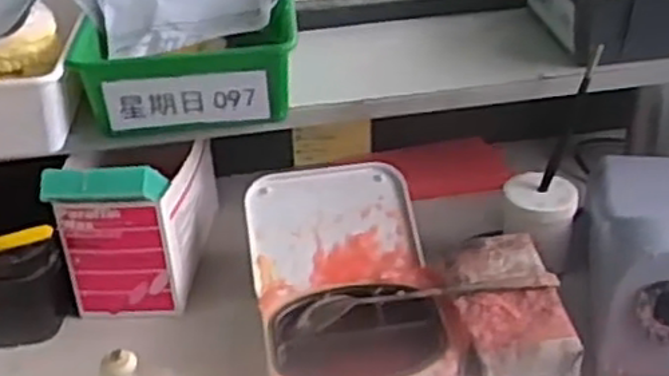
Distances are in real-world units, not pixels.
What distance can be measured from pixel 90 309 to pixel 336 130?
0.937ft

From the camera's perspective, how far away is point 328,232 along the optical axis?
66.6cm

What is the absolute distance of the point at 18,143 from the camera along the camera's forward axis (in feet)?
1.992

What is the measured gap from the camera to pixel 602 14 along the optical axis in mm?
624

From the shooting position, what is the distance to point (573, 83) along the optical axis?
63.5cm

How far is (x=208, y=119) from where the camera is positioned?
62.3 cm

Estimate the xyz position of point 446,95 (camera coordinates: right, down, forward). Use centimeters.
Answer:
(8.1, -6.7, 63.9)

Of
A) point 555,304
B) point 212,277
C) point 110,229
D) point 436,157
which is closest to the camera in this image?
point 555,304

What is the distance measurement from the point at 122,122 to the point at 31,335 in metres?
0.176

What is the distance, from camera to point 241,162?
0.836 m

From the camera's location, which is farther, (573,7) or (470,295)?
(573,7)

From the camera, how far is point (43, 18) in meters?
0.654

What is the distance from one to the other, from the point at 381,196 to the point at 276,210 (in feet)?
0.266

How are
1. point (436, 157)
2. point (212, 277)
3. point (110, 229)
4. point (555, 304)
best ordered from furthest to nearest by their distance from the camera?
point (436, 157) → point (212, 277) → point (110, 229) → point (555, 304)

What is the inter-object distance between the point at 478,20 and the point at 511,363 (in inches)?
13.16

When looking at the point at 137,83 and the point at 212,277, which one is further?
the point at 212,277

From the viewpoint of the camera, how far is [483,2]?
2.473 feet

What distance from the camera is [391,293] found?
586 mm

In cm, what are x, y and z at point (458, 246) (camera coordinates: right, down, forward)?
(8.4, 4.0, 60.2)

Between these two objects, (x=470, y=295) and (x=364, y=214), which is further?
(x=364, y=214)

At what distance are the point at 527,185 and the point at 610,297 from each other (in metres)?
0.132

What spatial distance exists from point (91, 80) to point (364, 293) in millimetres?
235

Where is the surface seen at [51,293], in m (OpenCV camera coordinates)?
(-0.207, 0.077, 0.663)
